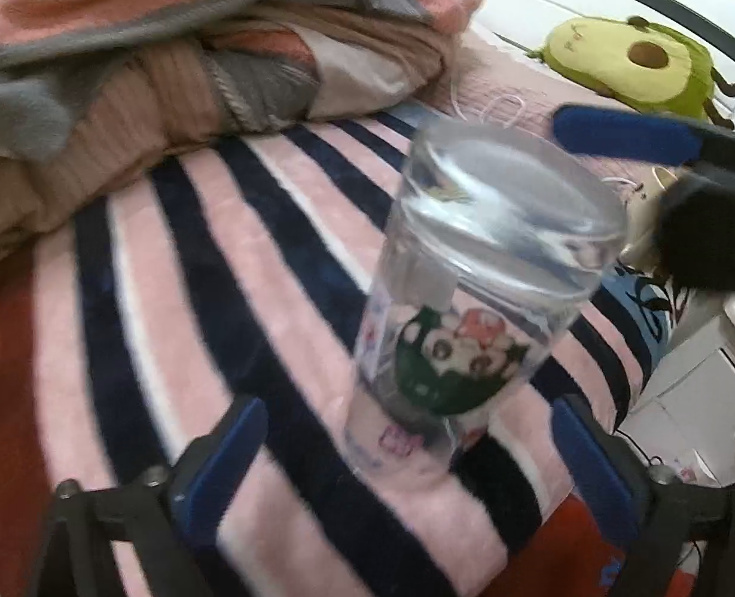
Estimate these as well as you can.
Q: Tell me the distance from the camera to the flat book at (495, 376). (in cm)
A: Not in frame
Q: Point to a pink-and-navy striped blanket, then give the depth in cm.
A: (267, 273), 21.7 cm
